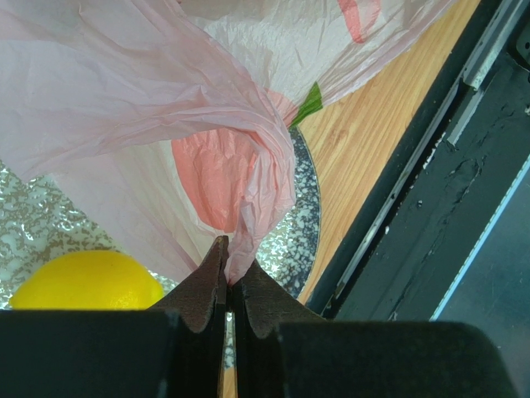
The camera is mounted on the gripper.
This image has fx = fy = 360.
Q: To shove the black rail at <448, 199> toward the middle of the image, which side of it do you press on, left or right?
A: Right.
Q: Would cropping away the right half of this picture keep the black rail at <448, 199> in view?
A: No.
